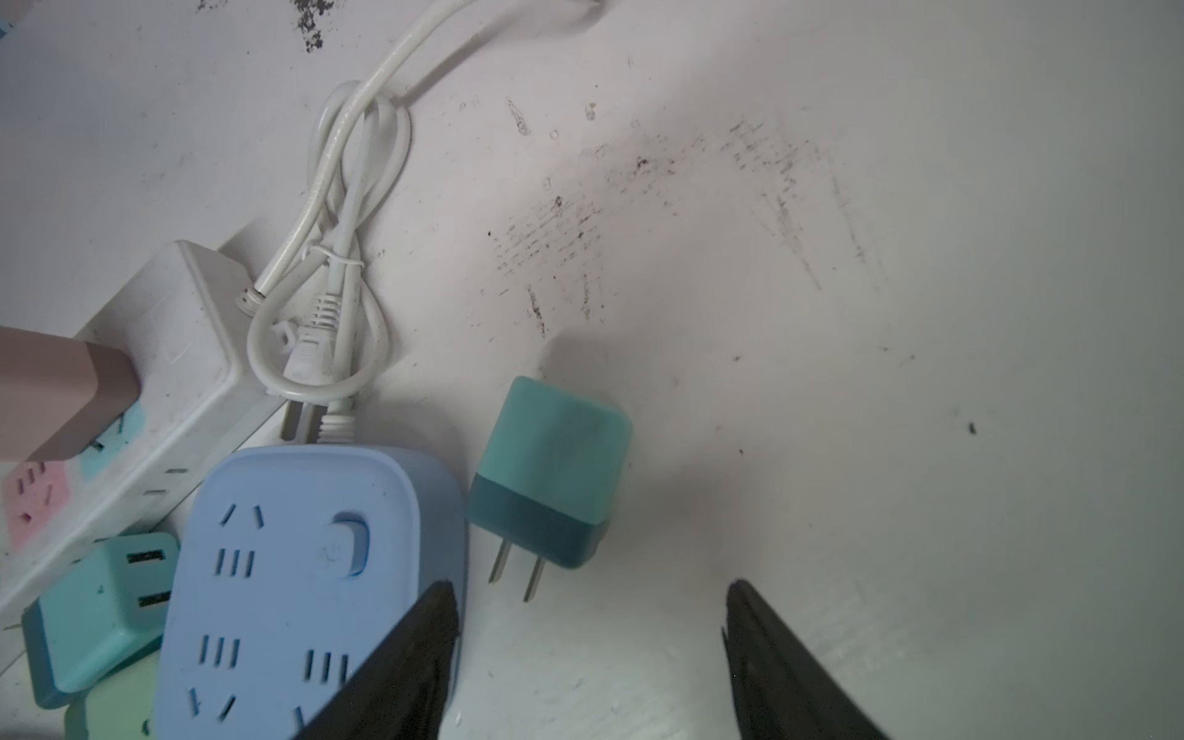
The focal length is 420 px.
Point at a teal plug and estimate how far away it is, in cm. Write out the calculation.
Pixel: (550, 473)
Edge pixels: (477, 469), (609, 518)
Span in pixels = √((609 - 477)² + (518 - 469)²) = 141 px
True span ≈ 4.3 cm
Depth = focal length · true span / span in pixels = 420 · 4.3 / 141 = 12.8 cm
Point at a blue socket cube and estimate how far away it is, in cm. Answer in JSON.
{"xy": [307, 577], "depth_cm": 13.2}
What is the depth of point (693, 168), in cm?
16.0
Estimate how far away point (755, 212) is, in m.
0.151
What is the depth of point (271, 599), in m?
0.134
